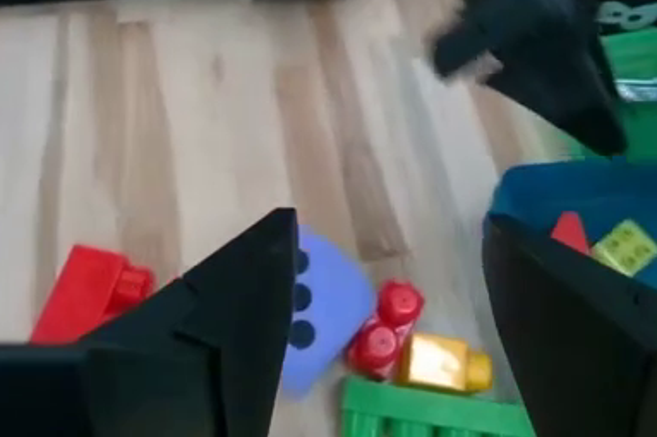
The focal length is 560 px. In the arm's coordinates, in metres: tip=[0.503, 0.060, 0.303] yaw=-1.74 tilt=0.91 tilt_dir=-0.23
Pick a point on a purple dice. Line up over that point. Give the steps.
Purple dice: at (331, 292)
Going straight down, the gripper lands at: (317, 405)
Error right in the image ≈ 0.004 m
Error up in the image ≈ 0.054 m
Image right, in the arm's axes = (cos(yaw), sin(yaw)) = (cos(-1.74), sin(-1.74)) = (-0.168, -0.986)
Image up, in the arm's axes = (-sin(yaw), cos(yaw)) = (0.986, -0.168)
Move = error right × image right + error up × image up = 0.004 × (-0.168, -0.986) + 0.054 × (0.986, -0.168) = (0.053, -0.013) m
Target = tip + move = (0.503, 0.060) + (0.053, -0.013) = (0.556, 0.047) m
Length of the move = √(0.053² + (-0.013)²) = 0.055 m
Already lined up (within 0.02 m)? 0.055 ≥ 0.02, so no
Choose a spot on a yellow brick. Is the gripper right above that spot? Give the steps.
Yellow brick: at (625, 249)
Going straight down, the gripper lands at: (317, 405)
Error right in the image ≈ 0.234 m
Error up in the image ≈ 0.110 m
Image right, in the arm's axes = (cos(yaw), sin(yaw)) = (cos(-1.74), sin(-1.74)) = (-0.168, -0.986)
Image up, in the arm's axes = (-sin(yaw), cos(yaw)) = (0.986, -0.168)
Move = error right × image right + error up × image up = 0.234 × (-0.168, -0.986) + 0.110 × (0.986, -0.168) = (0.069, -0.249) m
Target = tip + move = (0.503, 0.060) + (0.069, -0.249) = (0.572, -0.189) m
Length of the move = √(0.069² + (-0.249)²) = 0.258 m
Lined up (within 0.02 m)? 0.258 ≥ 0.02, so no
